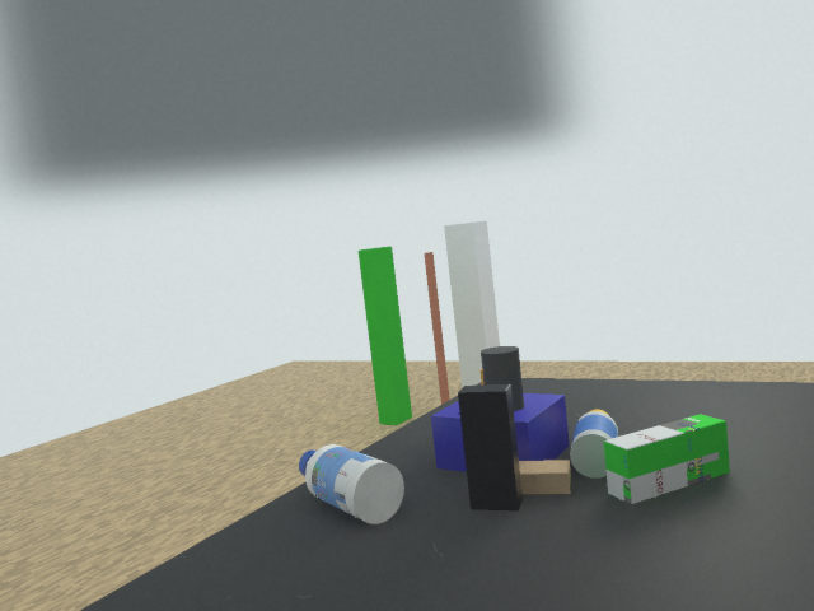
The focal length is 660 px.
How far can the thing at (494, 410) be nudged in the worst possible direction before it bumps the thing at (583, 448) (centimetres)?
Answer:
7
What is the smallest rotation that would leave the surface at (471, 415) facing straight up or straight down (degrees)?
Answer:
90
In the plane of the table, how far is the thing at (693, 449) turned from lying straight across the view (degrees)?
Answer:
22
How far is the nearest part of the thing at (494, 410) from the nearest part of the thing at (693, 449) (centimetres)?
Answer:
8
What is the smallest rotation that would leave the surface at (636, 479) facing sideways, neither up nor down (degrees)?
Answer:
0
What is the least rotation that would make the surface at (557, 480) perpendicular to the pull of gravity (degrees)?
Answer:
89
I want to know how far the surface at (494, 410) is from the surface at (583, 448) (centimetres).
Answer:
12
